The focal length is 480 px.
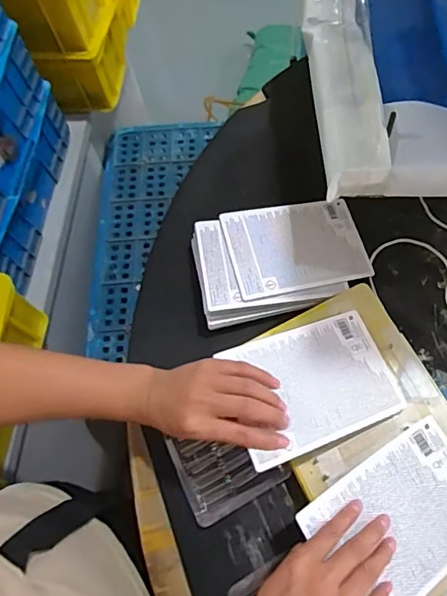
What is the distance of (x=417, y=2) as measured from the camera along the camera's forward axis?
0.525m

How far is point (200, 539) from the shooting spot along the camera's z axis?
0.510m

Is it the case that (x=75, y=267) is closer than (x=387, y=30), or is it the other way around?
(x=387, y=30)

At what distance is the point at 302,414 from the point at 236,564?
0.160m

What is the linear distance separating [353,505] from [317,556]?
0.061m

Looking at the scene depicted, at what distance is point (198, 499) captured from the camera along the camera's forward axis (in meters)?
0.513

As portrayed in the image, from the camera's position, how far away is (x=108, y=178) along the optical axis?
107.1 cm

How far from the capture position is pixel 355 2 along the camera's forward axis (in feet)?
1.709

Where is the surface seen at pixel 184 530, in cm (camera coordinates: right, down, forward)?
(-3.2, 22.6, 51.5)

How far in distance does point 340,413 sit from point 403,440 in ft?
0.233

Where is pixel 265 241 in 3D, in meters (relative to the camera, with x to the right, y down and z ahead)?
(0.054, -0.071, 0.575)

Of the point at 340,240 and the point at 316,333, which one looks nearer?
the point at 316,333

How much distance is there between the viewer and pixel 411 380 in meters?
0.498

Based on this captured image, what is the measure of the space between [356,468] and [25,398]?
303 millimetres

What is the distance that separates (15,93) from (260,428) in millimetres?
629

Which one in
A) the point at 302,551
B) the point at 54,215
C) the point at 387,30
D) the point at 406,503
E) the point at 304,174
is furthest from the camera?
the point at 54,215

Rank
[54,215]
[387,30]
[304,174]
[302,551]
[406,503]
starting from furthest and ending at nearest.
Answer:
[54,215]
[304,174]
[387,30]
[406,503]
[302,551]

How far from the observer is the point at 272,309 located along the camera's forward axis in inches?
21.81

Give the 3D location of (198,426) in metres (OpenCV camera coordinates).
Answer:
(-0.017, 0.105, 0.428)

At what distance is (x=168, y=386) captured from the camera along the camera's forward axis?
18.28 inches

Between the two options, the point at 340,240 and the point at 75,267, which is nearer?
the point at 340,240

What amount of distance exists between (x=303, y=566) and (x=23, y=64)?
779 mm

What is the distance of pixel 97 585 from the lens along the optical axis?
1.419ft
